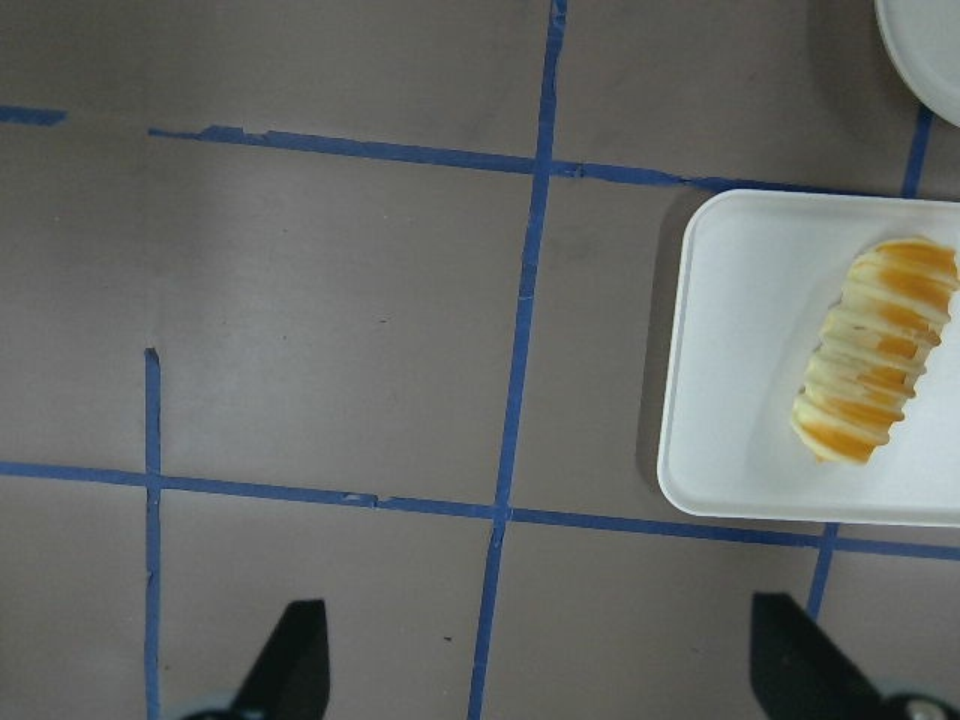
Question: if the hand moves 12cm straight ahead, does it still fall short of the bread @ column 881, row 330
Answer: yes

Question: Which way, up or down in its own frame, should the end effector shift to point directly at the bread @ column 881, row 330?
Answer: It's up in the gripper's frame.

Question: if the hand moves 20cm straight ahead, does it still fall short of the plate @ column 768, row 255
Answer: yes

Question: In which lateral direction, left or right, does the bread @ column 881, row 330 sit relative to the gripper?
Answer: I'm going with right.

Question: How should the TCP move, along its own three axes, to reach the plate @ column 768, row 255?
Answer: You'd move 17.4cm right, 9.9cm up and 30.4cm forward.

